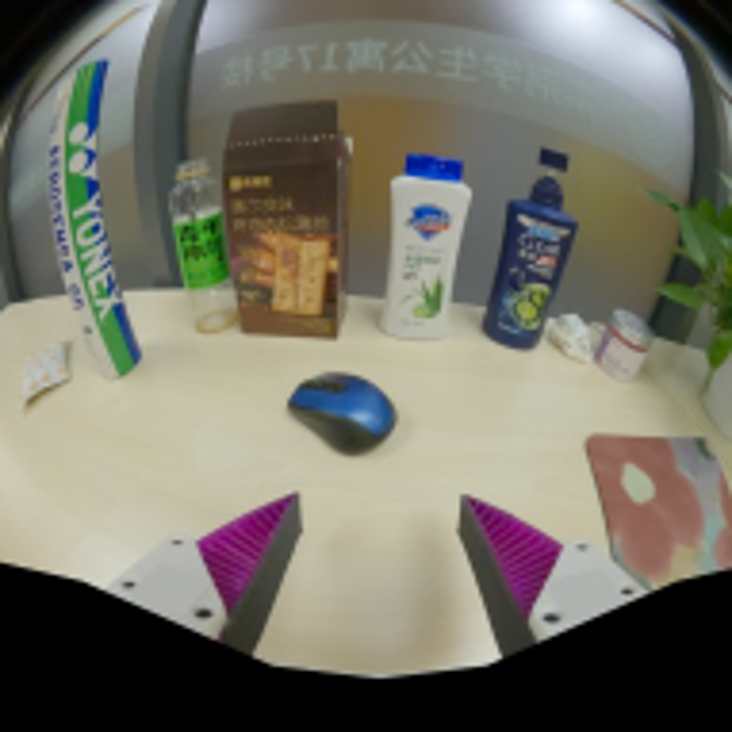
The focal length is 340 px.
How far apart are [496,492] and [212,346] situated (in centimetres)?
33.4

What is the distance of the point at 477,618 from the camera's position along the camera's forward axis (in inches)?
6.06

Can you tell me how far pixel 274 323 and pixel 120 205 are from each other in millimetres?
504

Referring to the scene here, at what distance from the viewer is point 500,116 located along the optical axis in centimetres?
35.2

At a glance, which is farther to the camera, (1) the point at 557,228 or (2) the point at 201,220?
(2) the point at 201,220

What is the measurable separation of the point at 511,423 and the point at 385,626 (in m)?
0.208

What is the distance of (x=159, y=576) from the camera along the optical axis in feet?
0.230

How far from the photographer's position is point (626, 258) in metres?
0.436

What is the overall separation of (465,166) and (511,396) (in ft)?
1.110

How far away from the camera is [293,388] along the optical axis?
315mm

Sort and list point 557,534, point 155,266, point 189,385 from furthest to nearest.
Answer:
point 155,266
point 189,385
point 557,534

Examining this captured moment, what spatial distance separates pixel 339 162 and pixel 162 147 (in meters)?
0.376

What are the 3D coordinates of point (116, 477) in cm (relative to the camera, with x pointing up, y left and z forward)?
(-9.4, 22.0, 21.8)

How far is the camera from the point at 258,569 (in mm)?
91

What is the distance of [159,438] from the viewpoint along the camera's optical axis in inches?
10.11

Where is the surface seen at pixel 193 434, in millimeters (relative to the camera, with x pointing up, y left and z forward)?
(-60, 153, 264)

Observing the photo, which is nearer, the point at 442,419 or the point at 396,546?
the point at 396,546

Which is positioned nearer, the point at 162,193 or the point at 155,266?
the point at 162,193

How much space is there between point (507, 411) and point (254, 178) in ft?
1.073

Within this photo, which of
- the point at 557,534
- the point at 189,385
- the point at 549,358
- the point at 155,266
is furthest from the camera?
the point at 155,266

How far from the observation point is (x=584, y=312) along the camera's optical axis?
51.7 centimetres

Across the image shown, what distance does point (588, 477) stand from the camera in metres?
0.234

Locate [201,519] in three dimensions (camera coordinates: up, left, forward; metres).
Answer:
(-0.110, 0.121, 0.203)
